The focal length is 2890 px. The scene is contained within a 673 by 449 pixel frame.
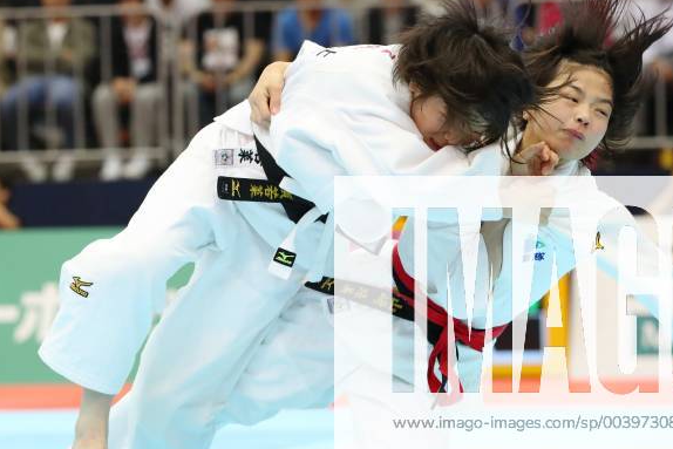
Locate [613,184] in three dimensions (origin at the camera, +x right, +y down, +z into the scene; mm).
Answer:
(1523, -219, 15854)

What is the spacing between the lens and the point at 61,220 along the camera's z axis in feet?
57.8

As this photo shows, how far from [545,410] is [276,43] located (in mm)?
6215

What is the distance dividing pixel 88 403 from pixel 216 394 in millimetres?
473

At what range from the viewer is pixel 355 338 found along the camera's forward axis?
7091 mm

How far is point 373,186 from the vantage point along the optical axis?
6.30 m

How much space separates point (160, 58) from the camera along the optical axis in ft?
60.6

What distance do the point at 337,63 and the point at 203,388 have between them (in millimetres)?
1004

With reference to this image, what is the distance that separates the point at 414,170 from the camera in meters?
6.27

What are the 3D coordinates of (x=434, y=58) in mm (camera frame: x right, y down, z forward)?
(220, -374, 6483)

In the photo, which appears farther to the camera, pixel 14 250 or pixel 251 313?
pixel 14 250

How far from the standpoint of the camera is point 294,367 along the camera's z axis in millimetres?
7318

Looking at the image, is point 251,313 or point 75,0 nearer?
point 251,313

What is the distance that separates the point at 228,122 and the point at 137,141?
37.1 ft

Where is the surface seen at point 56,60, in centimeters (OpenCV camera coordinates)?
(-182, -107, 1877)

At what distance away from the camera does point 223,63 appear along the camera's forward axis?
18.3m

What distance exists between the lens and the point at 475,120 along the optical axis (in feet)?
21.0

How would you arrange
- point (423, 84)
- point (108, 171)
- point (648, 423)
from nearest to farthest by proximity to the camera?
point (423, 84)
point (648, 423)
point (108, 171)

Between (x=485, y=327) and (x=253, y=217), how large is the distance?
28.5 inches

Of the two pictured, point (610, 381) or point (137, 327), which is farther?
point (610, 381)

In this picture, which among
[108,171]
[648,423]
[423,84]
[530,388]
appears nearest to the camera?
[423,84]

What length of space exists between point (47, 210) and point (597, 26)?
1055 centimetres

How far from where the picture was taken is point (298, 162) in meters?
6.48
